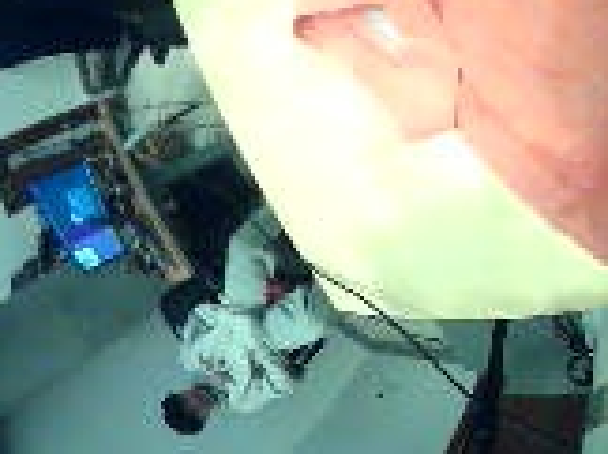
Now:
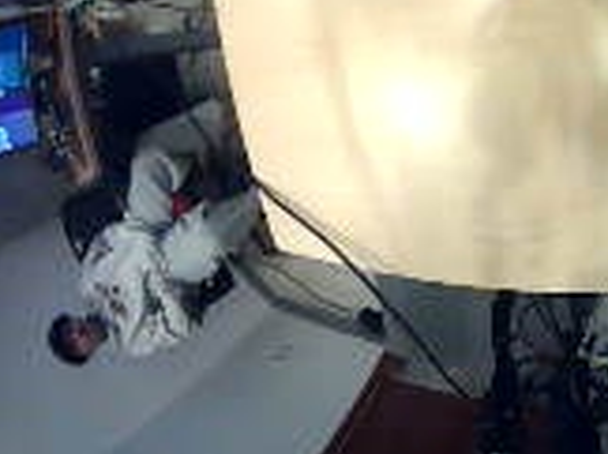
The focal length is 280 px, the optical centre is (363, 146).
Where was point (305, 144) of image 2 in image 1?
[331, 241]
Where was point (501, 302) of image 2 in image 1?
[498, 324]
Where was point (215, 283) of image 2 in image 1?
[316, 346]
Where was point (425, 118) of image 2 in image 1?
[391, 220]
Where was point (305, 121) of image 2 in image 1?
[326, 228]
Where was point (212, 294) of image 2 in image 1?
[312, 353]
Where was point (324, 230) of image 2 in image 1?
[362, 293]
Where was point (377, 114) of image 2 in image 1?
[363, 220]
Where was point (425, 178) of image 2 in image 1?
[406, 254]
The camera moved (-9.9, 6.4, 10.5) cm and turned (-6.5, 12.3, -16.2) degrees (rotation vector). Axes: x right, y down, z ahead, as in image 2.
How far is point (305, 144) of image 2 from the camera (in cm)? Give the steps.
Same point in image 1: (331, 241)
Lens distortion: small
Without the rotation = (331, 241) rotated by (6.5, -12.3, 16.2) degrees = (248, 190)
Disparity in x = 248 − 305 = -57 px
Pixels from centre = 248 − 363 = -115 px
Depth = (focal length × move right − pixels from centre × move ahead) ÷ disparity = (280 × (-9.9) − (-115) × 10.5) ÷ (-57) = (-2772 − (-1207.5)) ÷ (-57) = -1564.5 ÷ (-57) = 27.4 cm
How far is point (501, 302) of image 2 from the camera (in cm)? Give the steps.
Same point in image 1: (498, 324)
Lens distortion: too large to triangulate
Estimated depth ≈ 24.0 cm
